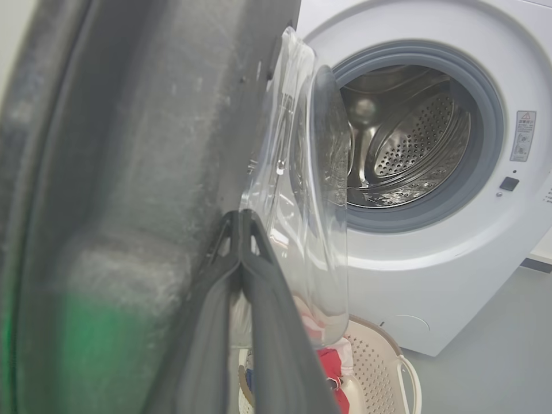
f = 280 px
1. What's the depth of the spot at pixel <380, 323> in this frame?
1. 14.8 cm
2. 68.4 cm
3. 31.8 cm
2. 68.4 cm
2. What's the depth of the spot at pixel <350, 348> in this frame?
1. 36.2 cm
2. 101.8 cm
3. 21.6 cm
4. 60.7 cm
4. 60.7 cm
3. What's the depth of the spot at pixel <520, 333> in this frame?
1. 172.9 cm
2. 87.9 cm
2. 87.9 cm
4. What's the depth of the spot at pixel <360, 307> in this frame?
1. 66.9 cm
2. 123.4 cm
1. 66.9 cm
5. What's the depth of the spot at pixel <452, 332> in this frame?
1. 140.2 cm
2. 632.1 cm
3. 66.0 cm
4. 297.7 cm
3. 66.0 cm
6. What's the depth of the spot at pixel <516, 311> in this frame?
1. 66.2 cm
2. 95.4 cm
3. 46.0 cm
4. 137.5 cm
2. 95.4 cm
